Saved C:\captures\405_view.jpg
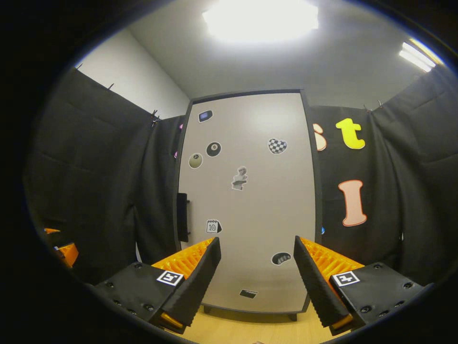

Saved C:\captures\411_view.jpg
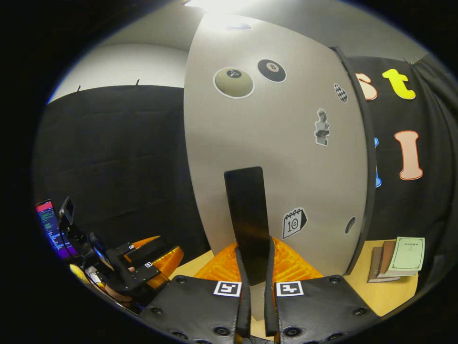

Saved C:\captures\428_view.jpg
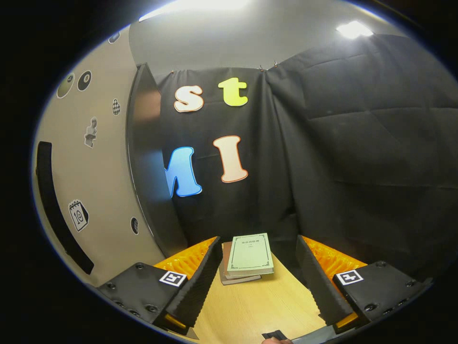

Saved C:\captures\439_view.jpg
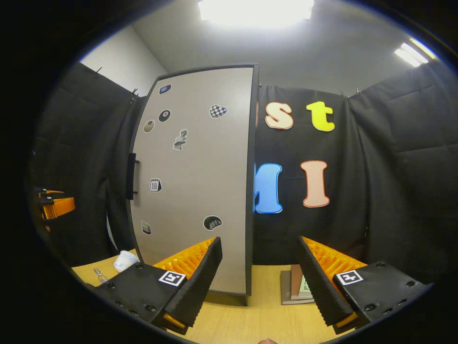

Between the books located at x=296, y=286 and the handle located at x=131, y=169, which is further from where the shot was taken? The books is more distant.
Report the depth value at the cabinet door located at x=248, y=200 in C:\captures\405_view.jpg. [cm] It's 35.5 centimeters away.
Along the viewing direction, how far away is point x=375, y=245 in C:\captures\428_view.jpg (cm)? Around 36.9 centimeters.
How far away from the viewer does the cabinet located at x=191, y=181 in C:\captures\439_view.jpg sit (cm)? Maybe 39.0 centimeters.
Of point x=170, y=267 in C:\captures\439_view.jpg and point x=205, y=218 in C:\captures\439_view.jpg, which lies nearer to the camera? The nearer one is point x=170, y=267 in C:\captures\439_view.jpg.
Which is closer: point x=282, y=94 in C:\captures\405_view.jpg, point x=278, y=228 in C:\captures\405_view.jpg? Pretty sure it's point x=278, y=228 in C:\captures\405_view.jpg.
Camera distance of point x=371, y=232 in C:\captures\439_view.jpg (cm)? Roughly 43.9 centimeters.
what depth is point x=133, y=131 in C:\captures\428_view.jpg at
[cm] I'd say 34.4 centimeters.
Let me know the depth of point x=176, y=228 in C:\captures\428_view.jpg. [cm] Roughly 60.7 centimeters.
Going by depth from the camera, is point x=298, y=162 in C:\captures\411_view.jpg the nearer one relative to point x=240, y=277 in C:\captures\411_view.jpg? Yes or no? no
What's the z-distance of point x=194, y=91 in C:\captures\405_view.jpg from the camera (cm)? About 212.7 centimeters from the camera.
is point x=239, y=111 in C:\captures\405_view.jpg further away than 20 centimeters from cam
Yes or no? yes
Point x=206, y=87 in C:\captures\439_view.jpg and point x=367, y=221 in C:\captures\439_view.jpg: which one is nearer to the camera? Looks like point x=206, y=87 in C:\captures\439_view.jpg.
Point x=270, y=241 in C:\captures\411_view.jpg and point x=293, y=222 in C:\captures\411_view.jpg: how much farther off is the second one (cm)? Point x=293, y=222 in C:\captures\411_view.jpg is 3.8 centimeters farther back.
